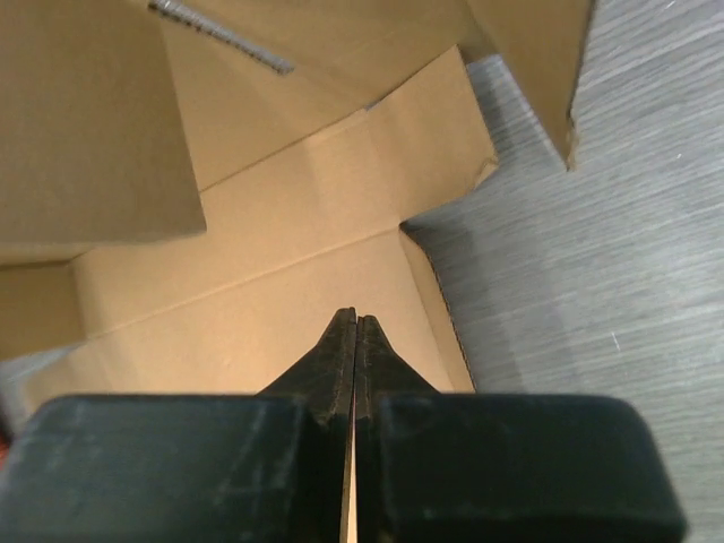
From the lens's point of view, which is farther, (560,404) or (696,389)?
(696,389)

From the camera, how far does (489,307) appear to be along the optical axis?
8.39 inches

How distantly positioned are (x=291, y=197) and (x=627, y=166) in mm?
162

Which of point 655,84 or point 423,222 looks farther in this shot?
point 423,222

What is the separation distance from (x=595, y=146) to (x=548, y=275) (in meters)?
0.06

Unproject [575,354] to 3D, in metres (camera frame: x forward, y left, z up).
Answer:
(0.201, -0.096, -0.038)

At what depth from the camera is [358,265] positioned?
9.29 inches

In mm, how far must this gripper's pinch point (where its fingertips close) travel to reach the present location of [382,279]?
84

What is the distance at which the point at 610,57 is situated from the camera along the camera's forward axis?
17.8 centimetres

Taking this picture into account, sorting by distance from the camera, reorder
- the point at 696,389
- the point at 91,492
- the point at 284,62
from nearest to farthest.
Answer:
the point at 91,492
the point at 284,62
the point at 696,389

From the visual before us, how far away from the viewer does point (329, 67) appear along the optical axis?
0.17 metres

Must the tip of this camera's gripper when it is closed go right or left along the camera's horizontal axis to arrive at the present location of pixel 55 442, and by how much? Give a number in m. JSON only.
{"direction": "left", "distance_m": 0.020}

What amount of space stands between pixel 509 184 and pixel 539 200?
15mm

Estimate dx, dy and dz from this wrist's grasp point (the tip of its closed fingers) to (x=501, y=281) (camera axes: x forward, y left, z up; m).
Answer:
(0.059, -0.068, 0.013)

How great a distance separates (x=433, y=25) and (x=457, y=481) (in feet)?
0.56

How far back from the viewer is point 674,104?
0.566 ft

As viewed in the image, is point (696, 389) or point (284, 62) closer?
point (284, 62)

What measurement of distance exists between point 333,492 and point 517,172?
17.4 cm

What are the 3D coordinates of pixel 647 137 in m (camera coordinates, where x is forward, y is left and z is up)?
(0.178, -0.115, 0.054)

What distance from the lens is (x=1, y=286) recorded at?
0.28m

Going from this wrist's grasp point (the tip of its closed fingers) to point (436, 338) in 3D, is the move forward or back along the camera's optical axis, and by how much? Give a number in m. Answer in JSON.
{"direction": "forward", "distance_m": 0.075}

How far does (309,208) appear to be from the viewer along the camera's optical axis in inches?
9.52

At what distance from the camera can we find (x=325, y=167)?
0.23 m

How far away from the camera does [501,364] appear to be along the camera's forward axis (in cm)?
21.5

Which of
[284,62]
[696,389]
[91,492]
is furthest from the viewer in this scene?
[696,389]

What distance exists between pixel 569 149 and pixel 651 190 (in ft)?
0.12

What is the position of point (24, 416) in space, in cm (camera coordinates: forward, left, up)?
(38.5, 29.9, -12.8)
